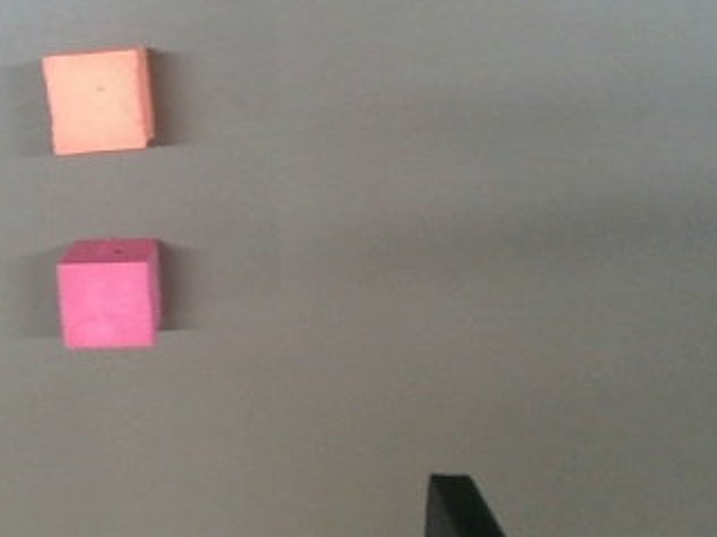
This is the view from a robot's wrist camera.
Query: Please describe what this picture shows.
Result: The picture shows an orange block and a pink block resting on a plain grey surface, with a dark object partly visible at the bottom edge.
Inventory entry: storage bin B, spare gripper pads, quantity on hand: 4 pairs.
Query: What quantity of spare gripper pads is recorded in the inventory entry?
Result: The entry records 4 pairs of spare gripper pads.
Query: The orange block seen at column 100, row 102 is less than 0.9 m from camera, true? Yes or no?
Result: yes
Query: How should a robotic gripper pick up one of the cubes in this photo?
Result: It should close its jaws gently on two opposite flat sides of the cube and lift it straight off the surface.
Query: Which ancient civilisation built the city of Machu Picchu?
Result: Machu Picchu was built by the Inca civilisation.
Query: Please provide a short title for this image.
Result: Two Coloured Blocks on Grey
